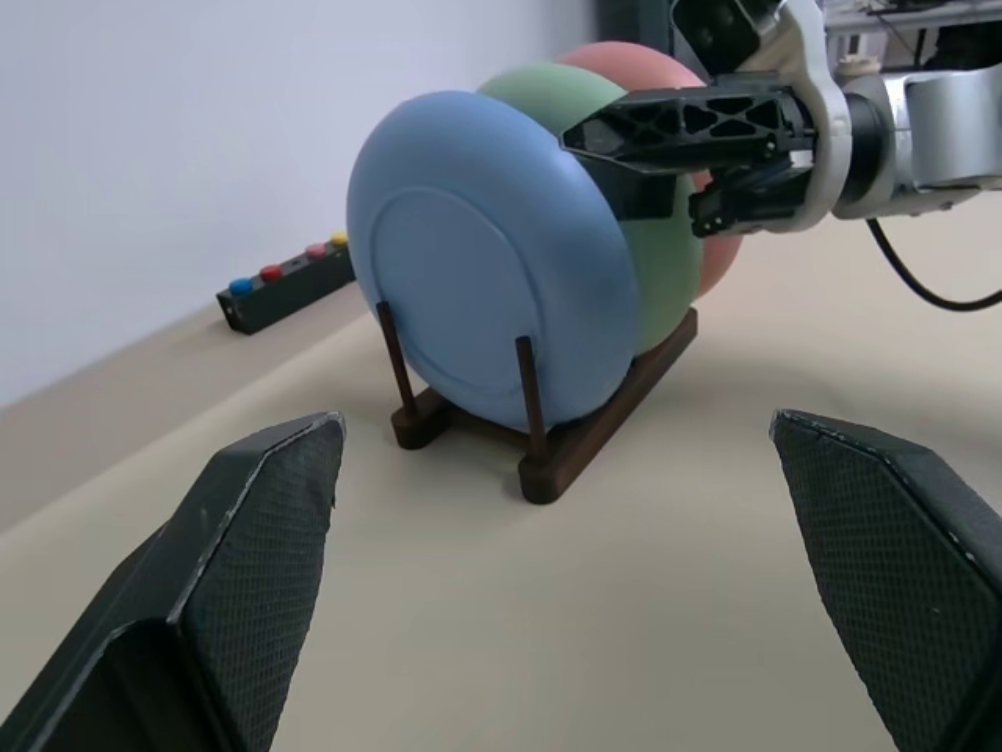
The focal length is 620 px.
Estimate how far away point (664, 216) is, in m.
0.31
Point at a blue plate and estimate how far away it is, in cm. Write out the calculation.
Position in the image: (489, 238)
Edge pixels: (393, 112), (594, 409)
Size in pixels = sqrt((594 - 393)^2 + (409 - 112)^2) = 359 px
True size: about 18.1 cm
Distance from the camera = focal length * true size / size in pixels = 620 * 18.1 / 359 = 31.3 cm
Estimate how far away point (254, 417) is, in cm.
45.6
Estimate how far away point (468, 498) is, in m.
0.34
